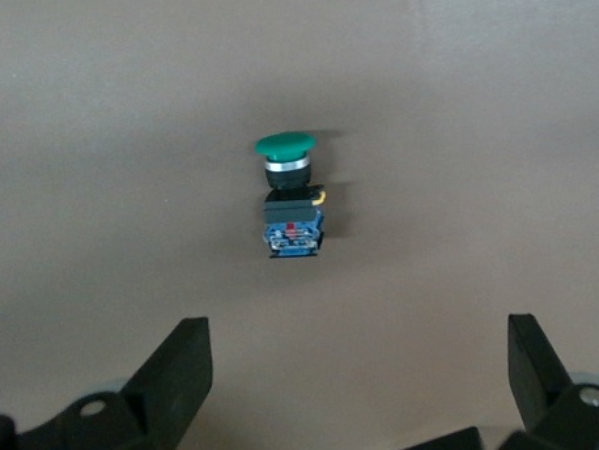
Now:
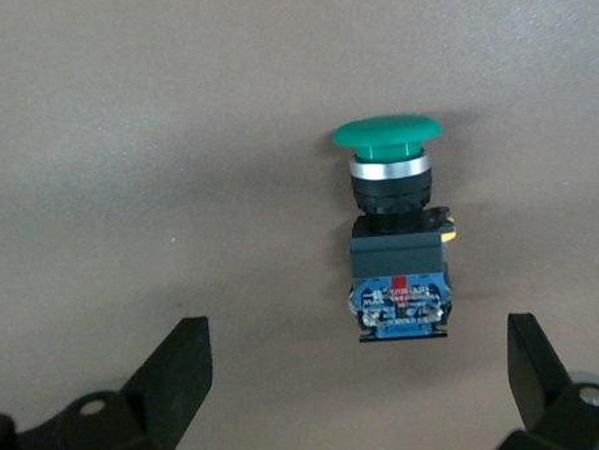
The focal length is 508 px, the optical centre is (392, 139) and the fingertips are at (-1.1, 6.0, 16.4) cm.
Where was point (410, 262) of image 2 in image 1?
[297, 215]
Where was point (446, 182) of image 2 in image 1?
[320, 170]
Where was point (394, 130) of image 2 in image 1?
[288, 144]
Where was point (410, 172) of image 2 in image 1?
[296, 166]
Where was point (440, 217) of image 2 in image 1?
[316, 191]
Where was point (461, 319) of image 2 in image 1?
[326, 247]
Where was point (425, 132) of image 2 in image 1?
[306, 145]
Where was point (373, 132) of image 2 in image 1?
[276, 146]
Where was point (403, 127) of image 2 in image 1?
[293, 142]
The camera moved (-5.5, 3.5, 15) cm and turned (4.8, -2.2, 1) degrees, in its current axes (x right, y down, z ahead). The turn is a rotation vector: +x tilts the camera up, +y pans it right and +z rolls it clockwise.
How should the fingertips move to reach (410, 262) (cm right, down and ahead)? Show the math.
Same point in image 1: (297, 215)
Lens distortion: small
Without the rotation = (297, 215) rotated by (-4.8, 2.2, -1) degrees = (317, 260)
Parallax in x = 317 - 410 = -93 px
Pixels from centre = 317 - 392 = -75 px
Depth = (focal length * move right - pixels from centre * move ahead) / parallax = (508 * (-5.5) - (-75) * 15) / (-93) = (-2794 - (-1125)) / (-93) = -1669 / (-93) = 17.9 cm
Right of the camera = (x - centre x) * depth / focal length = (410 - 392) * 17.9 / 508 = 0.6 cm
Down from the camera = (y - centre y) * depth / focal length = (262 - 139) * 17.9 / 508 = 4.3 cm
Offset = (right, down, depth) - fingertips = (0.6, 4.3, 17.9) - (-1.1, 6.0, 16.4) = (1.7, -1.7, 1.5) cm
Between the fingers? no
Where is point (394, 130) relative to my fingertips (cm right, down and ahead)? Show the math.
Same point in image 1: (288, 144)
Lens distortion: small
Without the rotation = (288, 144) rotated by (-4.8, 2.2, -1) degrees = (308, 188)
Parallax in x = 308 - 394 = -86 px
Pixels from centre = 308 - 392 = -84 px
Depth = (focal length * move right - pixels from centre * move ahead) / parallax = (508 * (-5.5) - (-84) * 15) / (-86) = (-2794 - (-1260)) / (-86) = -1534 / (-86) = 17.8 cm
Right of the camera = (x - centre x) * depth / focal length = (394 - 392) * 17.8 / 508 = 0.1 cm
Down from the camera = (y - centre y) * depth / focal length = (130 - 139) * 17.8 / 508 = -0.3 cm
Offset = (right, down, depth) - fingertips = (0.1, -0.3, 17.8) - (-1.1, 6.0, 16.4) = (1.2, -6.3, 1.4) cm
Between the fingers? no
